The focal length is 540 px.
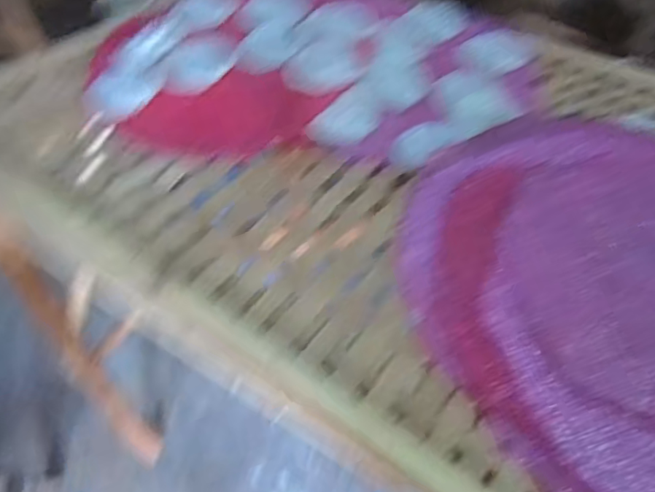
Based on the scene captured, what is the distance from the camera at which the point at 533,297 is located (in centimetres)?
45.0

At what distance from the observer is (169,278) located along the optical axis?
1.499 ft

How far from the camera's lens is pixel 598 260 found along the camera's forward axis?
47.3 cm

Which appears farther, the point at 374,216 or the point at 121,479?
the point at 121,479

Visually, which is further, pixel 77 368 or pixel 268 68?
pixel 77 368

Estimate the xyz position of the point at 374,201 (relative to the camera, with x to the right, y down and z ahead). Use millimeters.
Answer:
(47, -45, 543)

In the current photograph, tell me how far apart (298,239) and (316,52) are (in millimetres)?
264

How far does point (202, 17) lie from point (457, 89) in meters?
0.332

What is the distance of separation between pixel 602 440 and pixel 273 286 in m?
0.276

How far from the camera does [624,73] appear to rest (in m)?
0.677

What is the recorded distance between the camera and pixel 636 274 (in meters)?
0.466

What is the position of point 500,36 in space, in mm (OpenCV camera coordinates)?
(223, -270, 693)

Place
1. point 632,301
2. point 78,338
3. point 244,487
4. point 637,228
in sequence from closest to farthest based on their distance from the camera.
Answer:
point 632,301 → point 637,228 → point 78,338 → point 244,487

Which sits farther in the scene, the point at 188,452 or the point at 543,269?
the point at 188,452

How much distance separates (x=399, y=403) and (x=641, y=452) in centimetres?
16.9

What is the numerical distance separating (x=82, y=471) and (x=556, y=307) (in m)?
1.198

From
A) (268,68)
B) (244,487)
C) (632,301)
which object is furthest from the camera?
(244,487)

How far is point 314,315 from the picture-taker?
1.505 ft

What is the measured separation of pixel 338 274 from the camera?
490mm

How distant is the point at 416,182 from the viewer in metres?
0.547

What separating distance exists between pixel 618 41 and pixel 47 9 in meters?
1.871

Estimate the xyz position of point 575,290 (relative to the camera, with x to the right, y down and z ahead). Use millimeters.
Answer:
(208, 38, 454)

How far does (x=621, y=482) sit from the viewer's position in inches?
14.31
